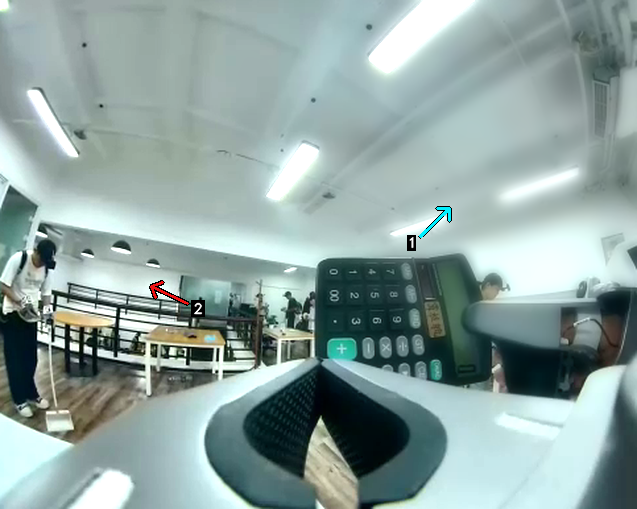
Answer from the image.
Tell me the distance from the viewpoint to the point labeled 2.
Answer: Roughly 505 cm from the viewpoint.
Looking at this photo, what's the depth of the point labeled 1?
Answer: The camera is 355 cm from the point labeled 1.
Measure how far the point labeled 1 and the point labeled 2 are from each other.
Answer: They're about 818 cm apart.
